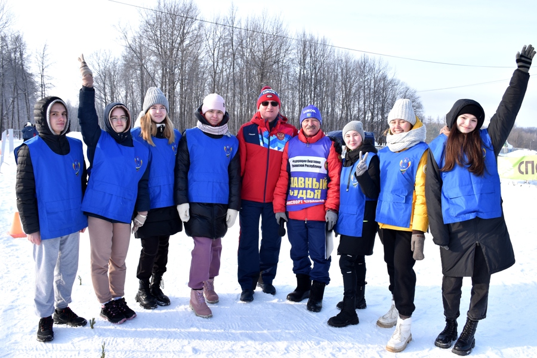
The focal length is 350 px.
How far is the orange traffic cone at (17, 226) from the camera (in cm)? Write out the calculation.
Edge pixels: (14, 212), (23, 237)
Real span ≈ 26.1 cm
Span in the image = √((23 - 14)² + (237 - 212)²) = 27 px
Depth = focal length × real span / span in the image = 350 × 26.1 / 27 = 338.3 cm
